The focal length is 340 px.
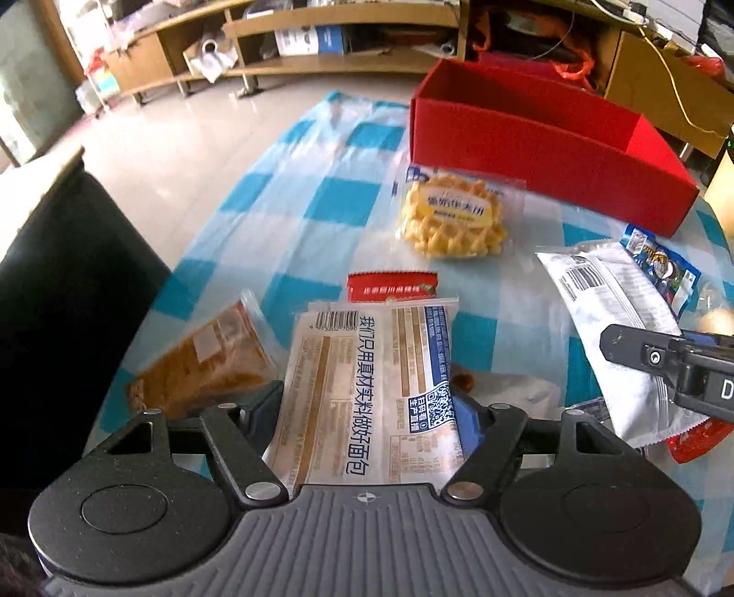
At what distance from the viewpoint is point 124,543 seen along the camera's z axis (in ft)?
0.121

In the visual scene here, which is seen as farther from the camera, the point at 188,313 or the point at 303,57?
the point at 303,57

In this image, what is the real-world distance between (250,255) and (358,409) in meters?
0.172

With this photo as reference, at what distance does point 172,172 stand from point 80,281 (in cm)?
79.1

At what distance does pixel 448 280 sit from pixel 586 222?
0.152 meters

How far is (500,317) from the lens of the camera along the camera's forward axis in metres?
0.219

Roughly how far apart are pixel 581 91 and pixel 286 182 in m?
0.364

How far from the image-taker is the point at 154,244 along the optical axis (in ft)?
2.199

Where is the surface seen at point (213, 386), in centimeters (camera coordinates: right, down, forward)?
(-9.1, 4.5, 18.7)

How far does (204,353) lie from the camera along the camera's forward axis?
20.4 cm

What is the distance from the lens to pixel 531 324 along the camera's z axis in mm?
215

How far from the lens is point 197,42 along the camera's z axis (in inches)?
33.88

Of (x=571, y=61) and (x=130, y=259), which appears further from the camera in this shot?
(x=571, y=61)

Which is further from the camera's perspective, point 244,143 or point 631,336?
point 244,143

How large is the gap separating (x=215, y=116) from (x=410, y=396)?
3.835 feet

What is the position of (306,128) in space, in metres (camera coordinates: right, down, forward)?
(-0.068, -0.208, 0.349)

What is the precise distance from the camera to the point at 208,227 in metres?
0.282

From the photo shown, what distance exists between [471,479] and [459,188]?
0.749 feet

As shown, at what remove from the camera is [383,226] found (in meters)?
0.262

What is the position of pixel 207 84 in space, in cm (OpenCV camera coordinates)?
(-66.1, -94.1, 108.5)

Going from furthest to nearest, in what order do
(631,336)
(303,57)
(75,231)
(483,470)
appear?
(303,57) → (75,231) → (631,336) → (483,470)

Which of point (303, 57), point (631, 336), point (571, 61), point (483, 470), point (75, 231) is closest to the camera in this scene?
point (483, 470)

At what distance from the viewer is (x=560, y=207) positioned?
26.4 cm
